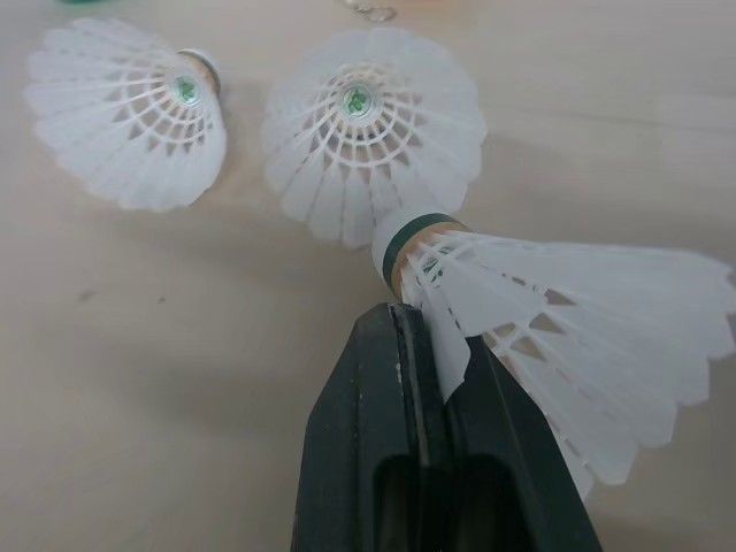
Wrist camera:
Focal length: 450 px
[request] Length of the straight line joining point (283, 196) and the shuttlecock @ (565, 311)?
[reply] approximately 3.8 in
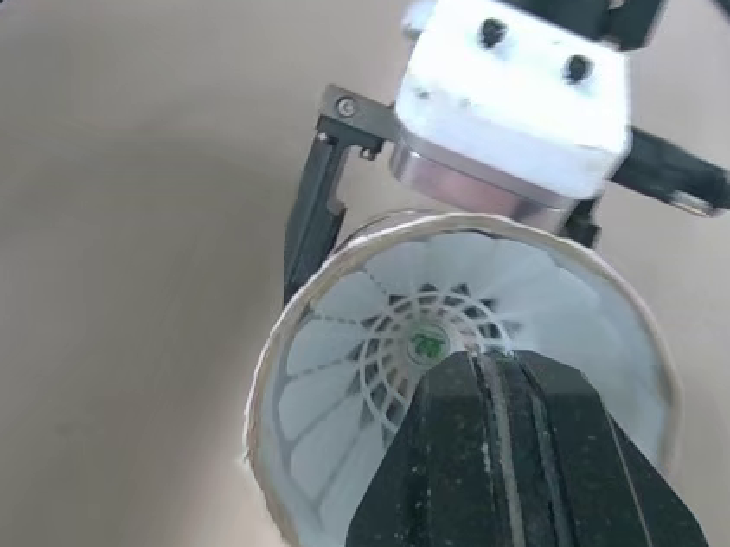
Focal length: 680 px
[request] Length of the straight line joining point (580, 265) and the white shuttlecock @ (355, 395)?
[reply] approximately 1.9 in
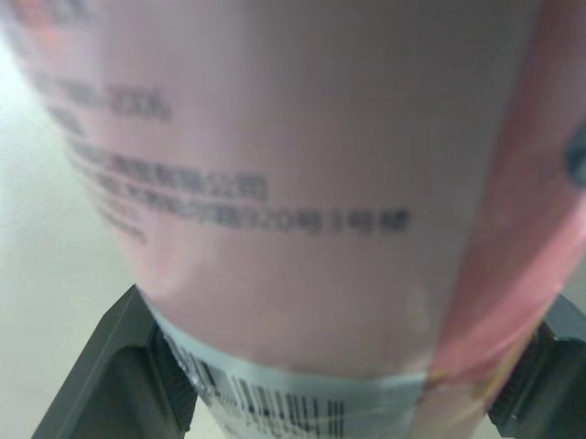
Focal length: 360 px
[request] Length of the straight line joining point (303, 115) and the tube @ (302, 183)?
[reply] approximately 0.3 in
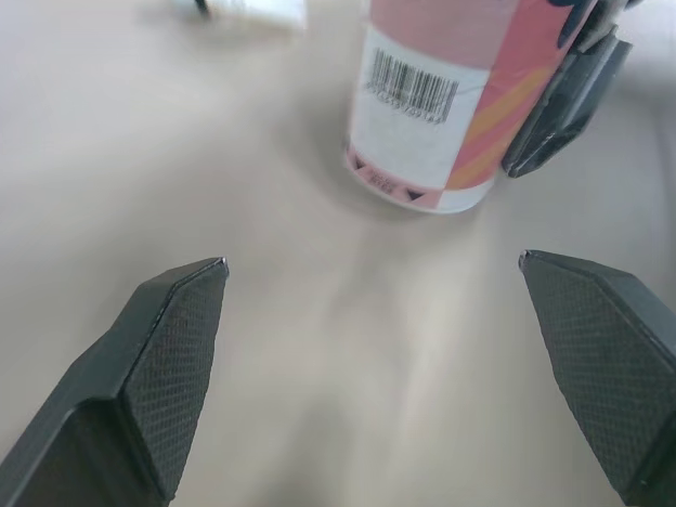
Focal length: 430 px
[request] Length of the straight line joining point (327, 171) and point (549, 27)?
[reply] approximately 4.0 in
